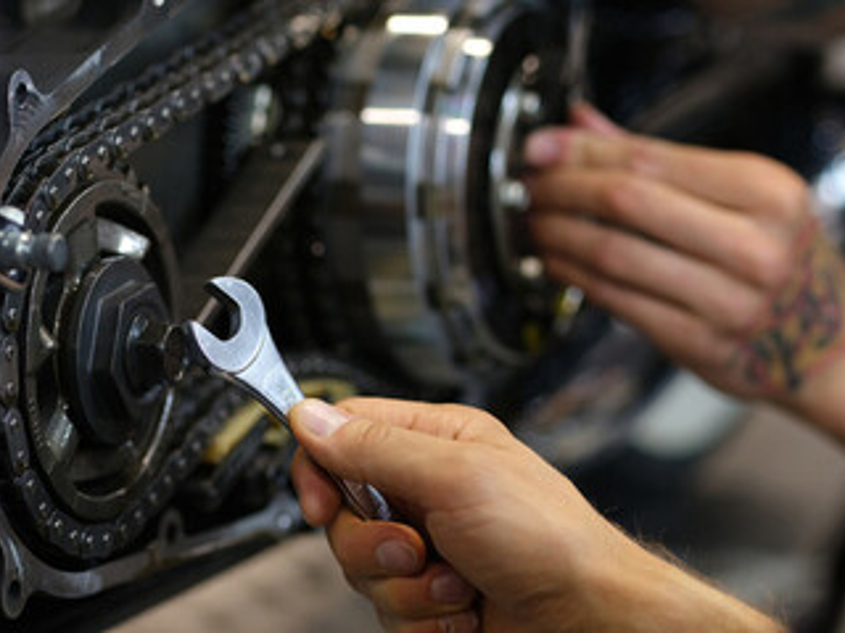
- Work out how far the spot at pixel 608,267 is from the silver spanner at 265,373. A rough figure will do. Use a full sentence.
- The straight-line distance between the spot at pixel 608,267 and the silver spanner at 265,373 is 39 cm.
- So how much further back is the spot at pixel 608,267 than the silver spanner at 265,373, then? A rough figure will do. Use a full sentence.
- Subtracting the depth of the silver spanner at 265,373 from that of the spot at pixel 608,267 gives 33 cm.
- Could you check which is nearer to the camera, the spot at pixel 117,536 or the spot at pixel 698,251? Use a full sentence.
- Depth-wise, of the spot at pixel 117,536 and the spot at pixel 698,251, the nearer is the spot at pixel 117,536.
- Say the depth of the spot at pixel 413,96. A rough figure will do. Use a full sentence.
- The depth of the spot at pixel 413,96 is 112 cm.
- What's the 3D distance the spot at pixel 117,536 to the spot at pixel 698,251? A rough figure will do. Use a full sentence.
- The straight-line distance between the spot at pixel 117,536 and the spot at pixel 698,251 is 41 cm.
